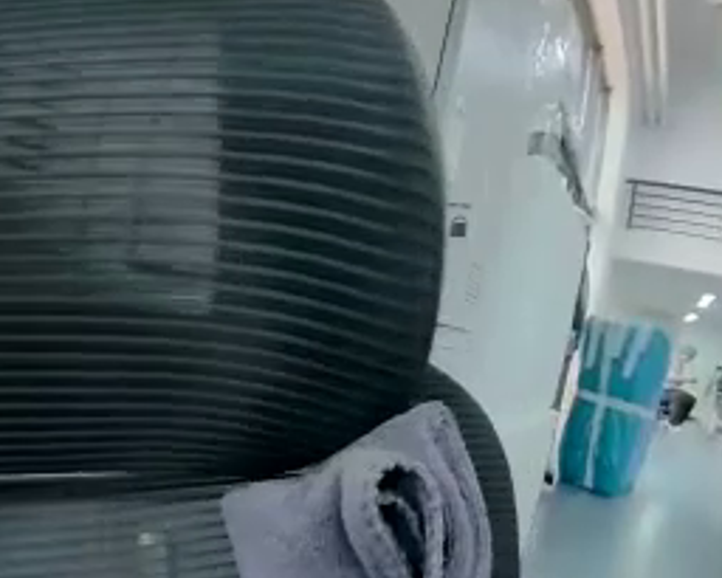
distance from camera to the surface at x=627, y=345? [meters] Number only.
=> 1.876
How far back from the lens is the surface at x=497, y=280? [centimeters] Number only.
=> 76.6
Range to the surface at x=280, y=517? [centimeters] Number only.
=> 11.6
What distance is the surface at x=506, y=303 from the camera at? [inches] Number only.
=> 31.3
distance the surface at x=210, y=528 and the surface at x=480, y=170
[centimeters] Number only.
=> 64.7
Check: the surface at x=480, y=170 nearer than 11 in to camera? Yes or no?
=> no
